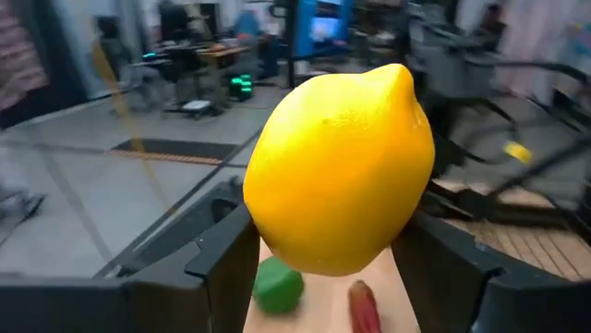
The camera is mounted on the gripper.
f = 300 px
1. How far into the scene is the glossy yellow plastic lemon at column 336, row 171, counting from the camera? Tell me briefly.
Roughly 0.08 meters from the viewpoint.
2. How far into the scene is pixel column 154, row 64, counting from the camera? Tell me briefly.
Roughly 4.39 meters from the viewpoint.
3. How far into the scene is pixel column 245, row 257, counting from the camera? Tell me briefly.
Roughly 0.08 meters from the viewpoint.
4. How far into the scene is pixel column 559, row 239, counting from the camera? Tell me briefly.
Roughly 0.64 meters from the viewpoint.
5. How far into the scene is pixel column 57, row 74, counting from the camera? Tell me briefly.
Roughly 4.30 meters from the viewpoint.
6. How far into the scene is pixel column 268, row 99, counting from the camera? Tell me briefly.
Roughly 4.93 meters from the viewpoint.
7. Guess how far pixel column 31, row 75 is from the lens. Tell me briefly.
4.00 meters.
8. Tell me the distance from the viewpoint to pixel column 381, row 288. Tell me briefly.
Roughly 0.52 meters from the viewpoint.
